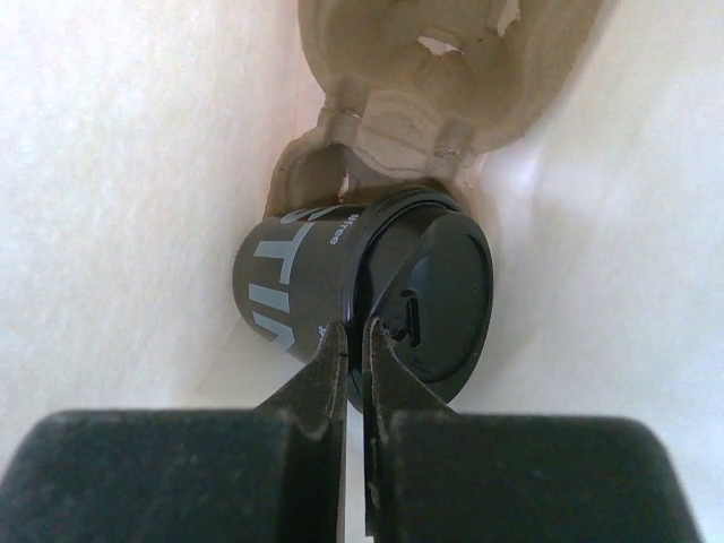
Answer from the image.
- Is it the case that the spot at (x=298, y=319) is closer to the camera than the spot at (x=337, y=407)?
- no
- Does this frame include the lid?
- yes
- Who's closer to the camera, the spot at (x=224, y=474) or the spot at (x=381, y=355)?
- the spot at (x=224, y=474)
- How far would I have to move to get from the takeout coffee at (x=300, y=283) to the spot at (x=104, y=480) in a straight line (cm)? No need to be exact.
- approx. 15 centimetres
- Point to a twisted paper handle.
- twisted paper handle not visible
